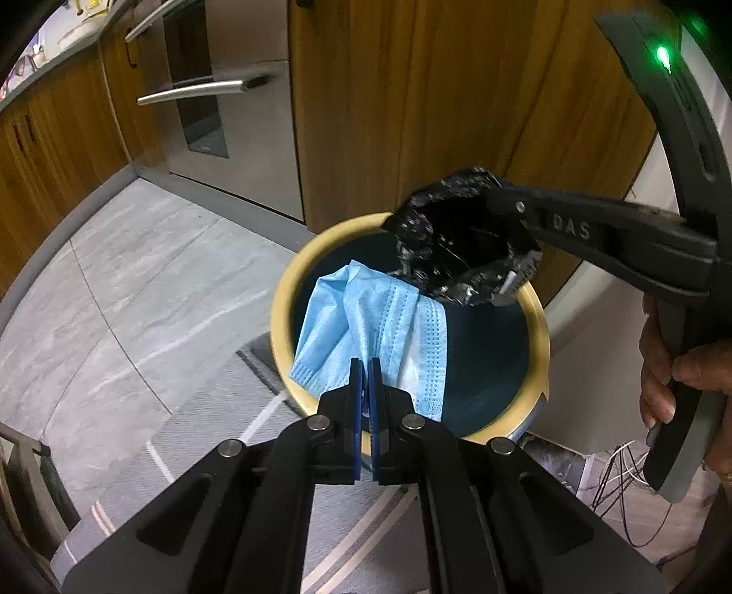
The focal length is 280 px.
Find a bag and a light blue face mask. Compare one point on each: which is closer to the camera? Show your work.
Bag: pixel (439, 229), depth ≈ 19.2 cm
Light blue face mask: pixel (366, 315), depth ≈ 13.8 cm
Compare the depths: 13.8 < 19.2
Closer to the camera: light blue face mask
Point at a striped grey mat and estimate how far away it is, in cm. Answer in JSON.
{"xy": [220, 411], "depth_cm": 20.7}
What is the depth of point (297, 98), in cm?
31.9
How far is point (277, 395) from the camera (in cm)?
22.0
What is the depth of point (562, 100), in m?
0.16
